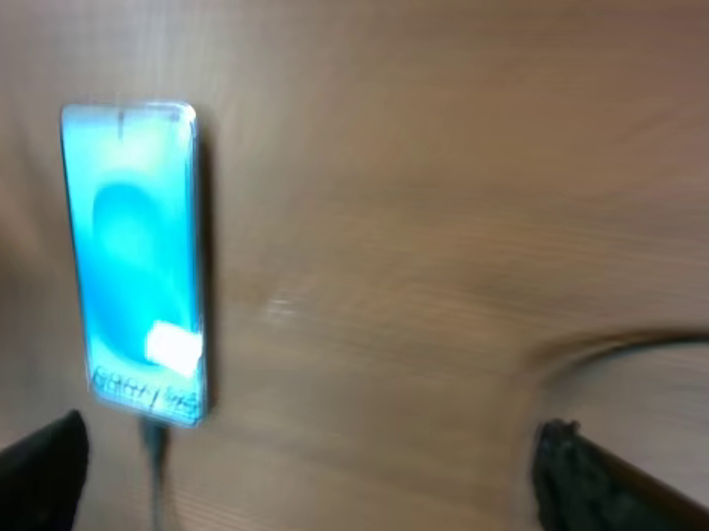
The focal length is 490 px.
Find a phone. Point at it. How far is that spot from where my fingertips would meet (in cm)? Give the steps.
Where the fingertips would meet: pixel (310, 444), depth ≈ 9.5 cm
Phone: pixel (130, 145), depth ≈ 21.2 cm
Forward = object depth − fingertip depth = 21.2 − 9.5 = 11.7 cm
Right of the fingertips ≈ -7.9 cm
Down from the fingertips ≈ -8.7 cm
Straight-line distance = √(forward² + right² + down²) = √(11.7² + (-7.9)² + (-8.7)²) = 16.6 cm
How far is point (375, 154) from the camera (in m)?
0.187
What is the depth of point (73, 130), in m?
0.219
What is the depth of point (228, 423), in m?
0.248
